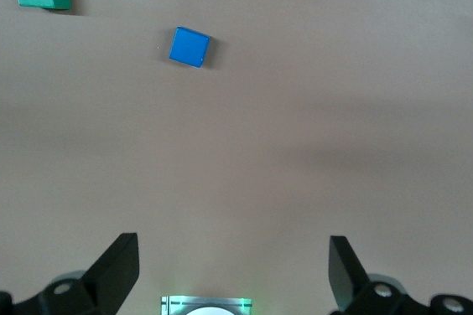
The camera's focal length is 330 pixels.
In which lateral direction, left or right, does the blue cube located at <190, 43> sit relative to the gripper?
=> left
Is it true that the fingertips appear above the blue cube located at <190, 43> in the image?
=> no
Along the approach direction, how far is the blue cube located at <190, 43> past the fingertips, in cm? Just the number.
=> 34.8
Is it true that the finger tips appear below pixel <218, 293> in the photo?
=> no
